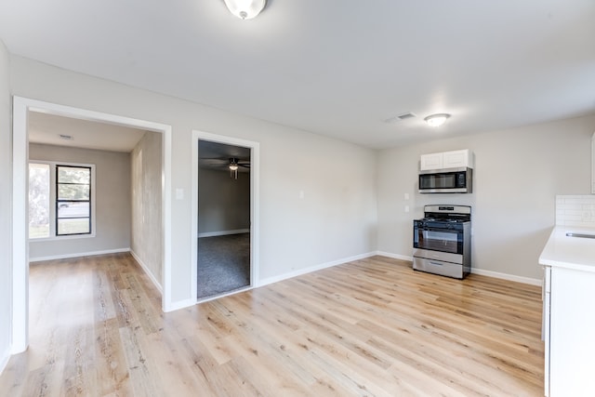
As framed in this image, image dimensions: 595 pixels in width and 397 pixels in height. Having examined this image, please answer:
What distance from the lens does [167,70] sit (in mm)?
2324

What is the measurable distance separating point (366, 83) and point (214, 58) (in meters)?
1.46

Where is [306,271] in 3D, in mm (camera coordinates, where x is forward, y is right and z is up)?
(4344, 151, -1257)

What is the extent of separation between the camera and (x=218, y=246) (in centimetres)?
691

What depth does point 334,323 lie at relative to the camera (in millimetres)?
2641

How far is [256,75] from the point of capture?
2424mm

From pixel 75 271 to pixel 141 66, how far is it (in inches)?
160

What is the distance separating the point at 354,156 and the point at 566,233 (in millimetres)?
3332

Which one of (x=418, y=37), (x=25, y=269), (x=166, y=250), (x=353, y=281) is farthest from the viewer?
(x=353, y=281)

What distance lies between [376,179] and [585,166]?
3.15 metres

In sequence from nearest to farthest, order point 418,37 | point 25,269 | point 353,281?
point 418,37, point 25,269, point 353,281

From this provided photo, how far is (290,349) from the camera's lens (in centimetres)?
218

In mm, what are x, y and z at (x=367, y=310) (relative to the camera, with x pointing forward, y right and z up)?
(2916, 806, -1292)

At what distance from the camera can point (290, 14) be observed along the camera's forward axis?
5.29ft

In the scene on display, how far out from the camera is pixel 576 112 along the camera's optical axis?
3.27m

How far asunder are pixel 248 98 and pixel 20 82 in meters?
1.95

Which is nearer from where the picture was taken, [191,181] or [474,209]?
[191,181]

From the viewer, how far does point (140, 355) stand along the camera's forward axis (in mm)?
2084

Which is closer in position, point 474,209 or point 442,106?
point 442,106

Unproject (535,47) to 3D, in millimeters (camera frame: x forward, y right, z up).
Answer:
(1929, 1812, 1144)

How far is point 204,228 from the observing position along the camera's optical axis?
29.2ft

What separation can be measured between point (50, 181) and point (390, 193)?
721cm
